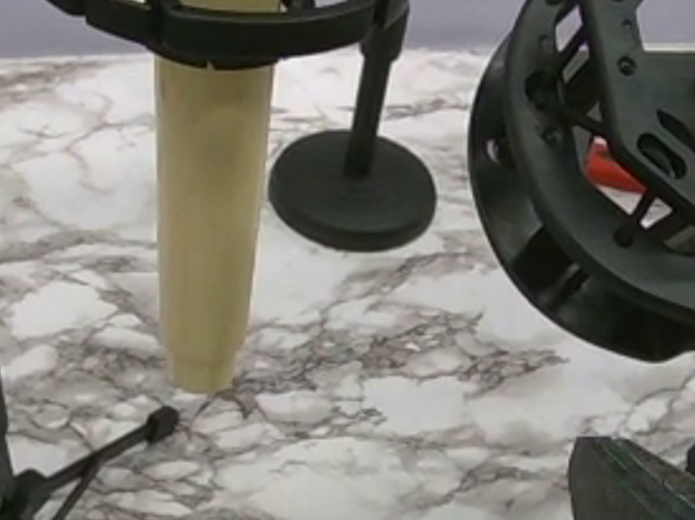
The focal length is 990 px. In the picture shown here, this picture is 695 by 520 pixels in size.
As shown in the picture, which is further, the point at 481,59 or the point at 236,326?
the point at 481,59

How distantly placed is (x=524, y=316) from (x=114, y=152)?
28.8 cm

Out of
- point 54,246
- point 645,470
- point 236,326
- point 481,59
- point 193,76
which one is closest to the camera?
point 645,470

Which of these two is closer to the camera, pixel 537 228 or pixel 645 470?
pixel 645 470

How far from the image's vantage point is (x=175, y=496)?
1.564 feet

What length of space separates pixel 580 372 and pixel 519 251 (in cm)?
38.2

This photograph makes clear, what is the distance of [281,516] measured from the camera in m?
0.477

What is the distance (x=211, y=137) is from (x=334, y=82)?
0.487 m

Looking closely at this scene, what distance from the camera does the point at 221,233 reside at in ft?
1.006

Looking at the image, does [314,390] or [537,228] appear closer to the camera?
[537,228]

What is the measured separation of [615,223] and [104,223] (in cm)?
46.0

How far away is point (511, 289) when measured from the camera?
61.9cm

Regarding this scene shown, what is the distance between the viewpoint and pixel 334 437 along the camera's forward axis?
1.690ft

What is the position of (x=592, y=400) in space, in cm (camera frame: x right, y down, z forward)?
(13.9, 8.0, 56.0)

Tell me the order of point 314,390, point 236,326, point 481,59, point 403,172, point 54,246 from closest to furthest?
point 236,326, point 314,390, point 54,246, point 403,172, point 481,59

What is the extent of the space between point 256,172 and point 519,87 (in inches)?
4.42

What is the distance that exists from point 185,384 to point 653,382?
0.326m

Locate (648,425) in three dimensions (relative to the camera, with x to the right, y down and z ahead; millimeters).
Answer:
(169, 93, 553)

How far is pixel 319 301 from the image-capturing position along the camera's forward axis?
0.588 metres

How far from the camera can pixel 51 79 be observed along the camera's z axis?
71.2 cm

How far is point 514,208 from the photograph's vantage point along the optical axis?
0.213m

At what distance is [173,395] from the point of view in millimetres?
521

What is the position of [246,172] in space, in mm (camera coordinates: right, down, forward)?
(-30, -25, 297)
